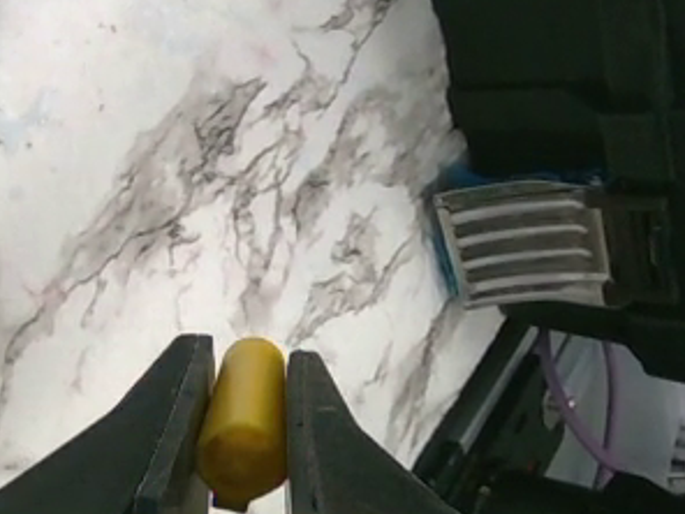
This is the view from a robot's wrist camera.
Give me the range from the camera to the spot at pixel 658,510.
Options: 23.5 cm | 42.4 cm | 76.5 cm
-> 42.4 cm
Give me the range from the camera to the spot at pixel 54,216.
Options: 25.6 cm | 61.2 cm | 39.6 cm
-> 25.6 cm
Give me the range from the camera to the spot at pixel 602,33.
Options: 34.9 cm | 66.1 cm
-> 34.9 cm
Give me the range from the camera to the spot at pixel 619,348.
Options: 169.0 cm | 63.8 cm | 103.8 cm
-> 63.8 cm
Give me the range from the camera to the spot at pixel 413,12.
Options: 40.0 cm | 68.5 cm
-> 40.0 cm
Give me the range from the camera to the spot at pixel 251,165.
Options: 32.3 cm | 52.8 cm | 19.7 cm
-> 32.3 cm
